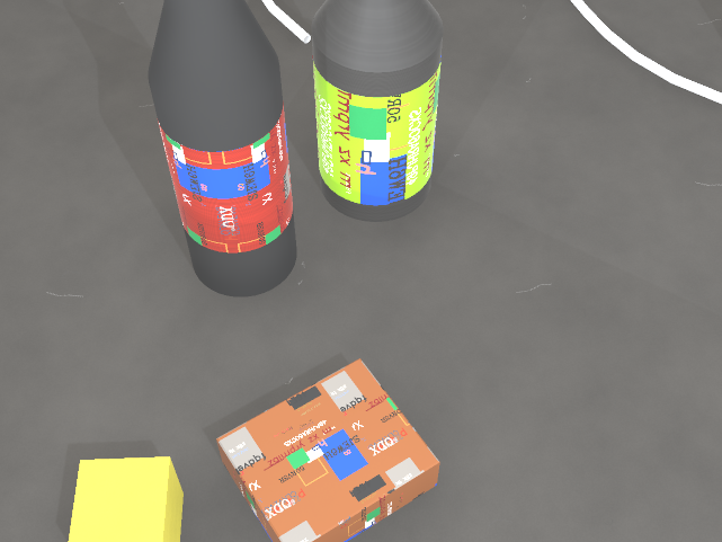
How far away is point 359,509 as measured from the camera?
1.425ft

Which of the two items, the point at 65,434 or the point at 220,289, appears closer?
the point at 65,434

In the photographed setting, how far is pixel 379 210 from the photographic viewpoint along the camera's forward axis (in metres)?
0.562

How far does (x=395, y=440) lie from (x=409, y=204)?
16.4 cm

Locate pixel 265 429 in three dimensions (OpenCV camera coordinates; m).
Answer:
(-0.045, 0.075, 0.459)

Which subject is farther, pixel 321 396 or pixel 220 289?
pixel 220 289

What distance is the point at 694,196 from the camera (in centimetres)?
58.1

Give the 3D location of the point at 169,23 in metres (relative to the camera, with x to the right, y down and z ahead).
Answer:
(-0.081, -0.104, 0.411)

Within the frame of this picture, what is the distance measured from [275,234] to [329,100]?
0.248 feet

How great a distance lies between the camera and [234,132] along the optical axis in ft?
1.440

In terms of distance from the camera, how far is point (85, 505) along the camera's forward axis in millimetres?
422

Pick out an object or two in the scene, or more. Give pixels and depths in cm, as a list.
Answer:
- block (126, 517): 41.9 cm
- box (328, 464): 44.8 cm
- bottle (376, 88): 48.7 cm

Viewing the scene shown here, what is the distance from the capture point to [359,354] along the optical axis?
51.5cm

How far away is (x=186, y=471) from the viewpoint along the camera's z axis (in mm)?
475

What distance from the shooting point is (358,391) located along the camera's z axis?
18.54 inches

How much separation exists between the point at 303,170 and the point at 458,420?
0.192 m
